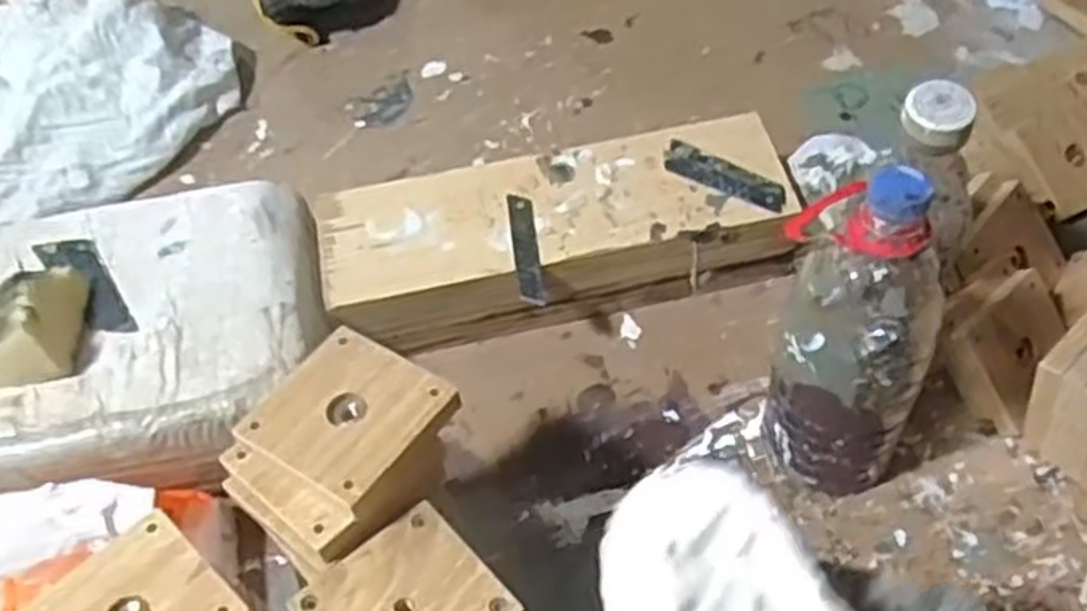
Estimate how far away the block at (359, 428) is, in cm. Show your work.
Endpoints: (234, 435), (459, 395)
Actual size ≈ 11.6 cm
Size in the image = sqrt((459 - 234)^2 + (435 - 395)^2) = 229 px
Focal length ≈ 970 px
Depth = focal length * actual size / size in the image = 970 * 11.6 / 229 = 49.1 cm
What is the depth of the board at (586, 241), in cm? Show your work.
Endpoints: (321, 282), (793, 189)
Actual size ≈ 35.8 cm
Size in the image = sqrt((793 - 321)^2 + (282 - 189)^2) = 481 px
Depth = focal length * actual size / size in the image = 970 * 35.8 / 481 = 72.2 cm
